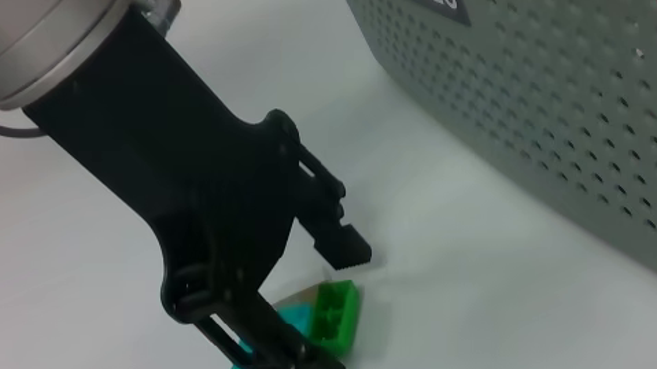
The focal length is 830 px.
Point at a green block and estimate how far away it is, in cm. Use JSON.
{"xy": [338, 303], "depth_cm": 35.5}
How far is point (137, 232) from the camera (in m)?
0.461
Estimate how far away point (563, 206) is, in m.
0.323
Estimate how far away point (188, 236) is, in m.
0.274
